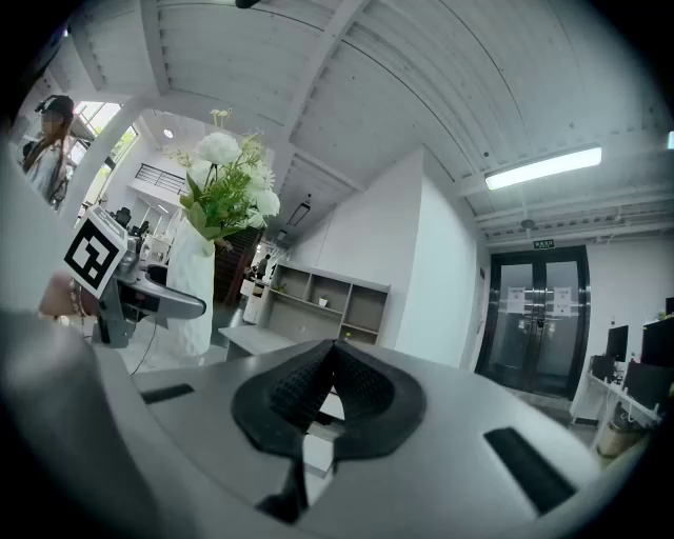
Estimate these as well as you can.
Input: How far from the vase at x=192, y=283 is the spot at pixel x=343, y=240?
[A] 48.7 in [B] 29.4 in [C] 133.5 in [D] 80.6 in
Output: [D]
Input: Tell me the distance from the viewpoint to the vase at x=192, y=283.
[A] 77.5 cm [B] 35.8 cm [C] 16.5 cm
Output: [C]
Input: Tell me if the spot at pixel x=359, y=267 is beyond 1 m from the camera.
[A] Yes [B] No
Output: [A]
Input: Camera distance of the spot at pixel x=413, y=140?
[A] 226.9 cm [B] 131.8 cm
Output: [B]
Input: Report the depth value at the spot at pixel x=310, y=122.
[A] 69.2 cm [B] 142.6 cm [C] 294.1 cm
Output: [B]
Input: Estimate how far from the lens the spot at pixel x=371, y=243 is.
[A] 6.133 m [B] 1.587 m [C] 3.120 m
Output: [B]
